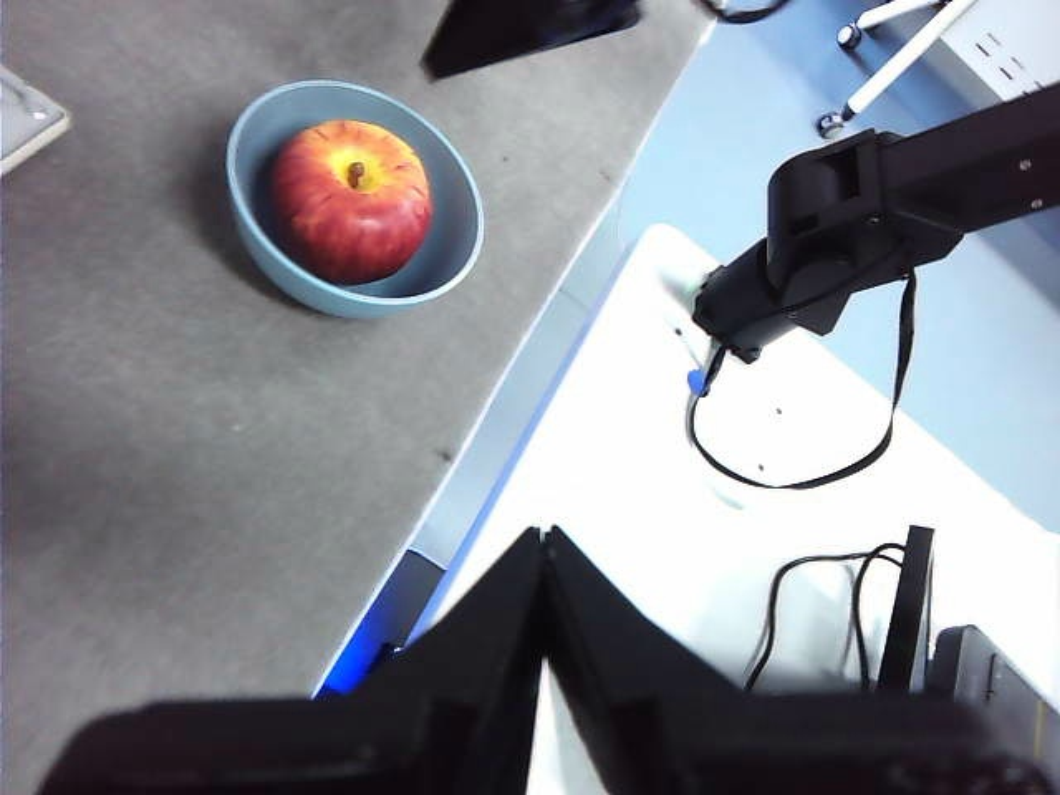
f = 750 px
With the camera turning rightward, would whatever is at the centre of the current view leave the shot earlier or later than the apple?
Later
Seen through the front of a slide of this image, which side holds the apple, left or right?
Left
